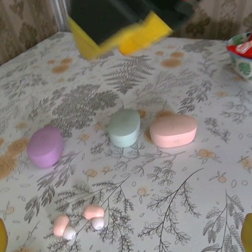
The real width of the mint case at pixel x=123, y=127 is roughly 4.1cm.
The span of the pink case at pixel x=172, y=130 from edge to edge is 5.9cm.
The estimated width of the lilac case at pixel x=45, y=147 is 4.4cm.
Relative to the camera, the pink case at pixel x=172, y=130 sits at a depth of 28.9cm.
